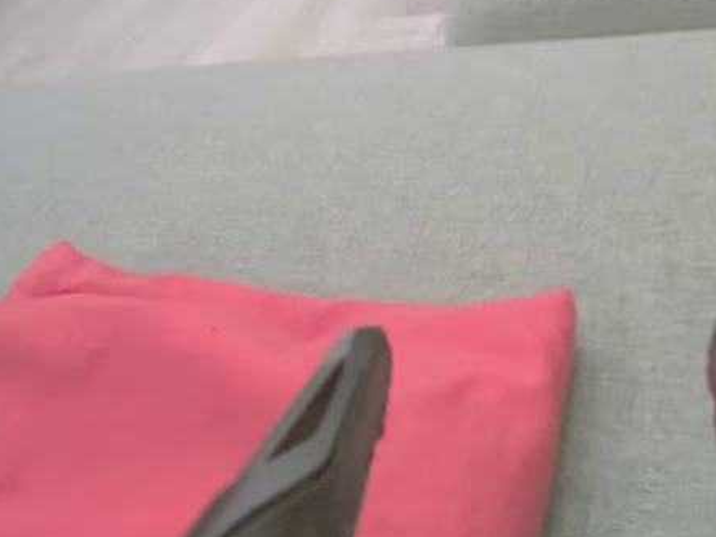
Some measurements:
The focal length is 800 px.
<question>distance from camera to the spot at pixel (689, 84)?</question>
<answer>31.1 cm</answer>
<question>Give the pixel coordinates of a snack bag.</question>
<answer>No snack bag visible</answer>
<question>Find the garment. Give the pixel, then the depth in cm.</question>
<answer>(150, 463), 22.5 cm</answer>
